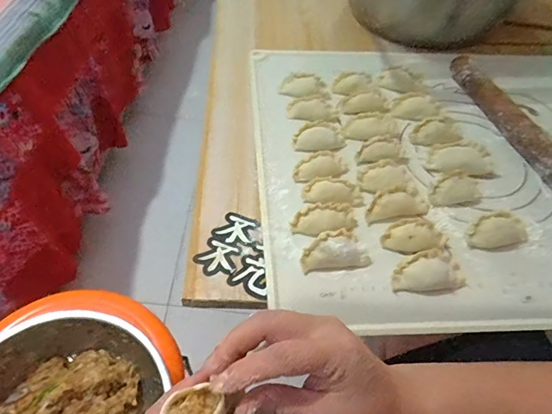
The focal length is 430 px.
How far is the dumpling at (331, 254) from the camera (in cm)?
37.3
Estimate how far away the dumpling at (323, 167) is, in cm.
43.8
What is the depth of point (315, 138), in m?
0.457
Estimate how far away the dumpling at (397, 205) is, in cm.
41.0
